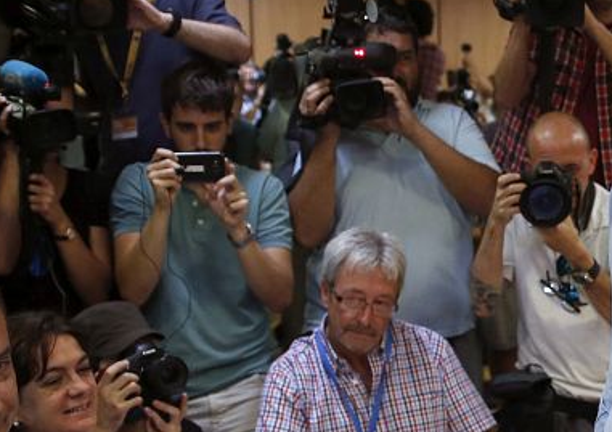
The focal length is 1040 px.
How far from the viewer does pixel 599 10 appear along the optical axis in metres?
3.13

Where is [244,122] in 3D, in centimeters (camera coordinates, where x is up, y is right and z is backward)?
(32, -20, -365)

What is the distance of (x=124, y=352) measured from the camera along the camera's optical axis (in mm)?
2502

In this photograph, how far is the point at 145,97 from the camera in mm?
3179

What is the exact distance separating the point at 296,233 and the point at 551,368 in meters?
0.86

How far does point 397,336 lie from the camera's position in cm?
273

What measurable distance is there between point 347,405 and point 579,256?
72 centimetres

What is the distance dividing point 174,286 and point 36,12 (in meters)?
0.81

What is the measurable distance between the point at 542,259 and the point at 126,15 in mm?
1362

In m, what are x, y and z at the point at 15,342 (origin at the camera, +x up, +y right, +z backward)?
(-0.25, -0.56, -2.07)

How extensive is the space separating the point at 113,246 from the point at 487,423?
1182 millimetres

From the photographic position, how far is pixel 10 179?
2.87 m

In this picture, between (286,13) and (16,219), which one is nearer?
(16,219)

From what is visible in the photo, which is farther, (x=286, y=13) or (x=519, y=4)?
(x=286, y=13)

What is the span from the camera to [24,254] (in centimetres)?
297

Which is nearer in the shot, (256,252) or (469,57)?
(256,252)

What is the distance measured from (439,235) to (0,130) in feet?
4.03

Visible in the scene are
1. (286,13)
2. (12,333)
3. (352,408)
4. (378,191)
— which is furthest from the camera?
(286,13)

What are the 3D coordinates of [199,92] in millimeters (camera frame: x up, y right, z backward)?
(340, -290, -2984)

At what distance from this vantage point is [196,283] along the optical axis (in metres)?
3.00

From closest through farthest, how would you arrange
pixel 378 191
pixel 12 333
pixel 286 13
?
pixel 12 333 → pixel 378 191 → pixel 286 13

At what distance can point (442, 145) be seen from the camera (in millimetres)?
3046

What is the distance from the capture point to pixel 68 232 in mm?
2965
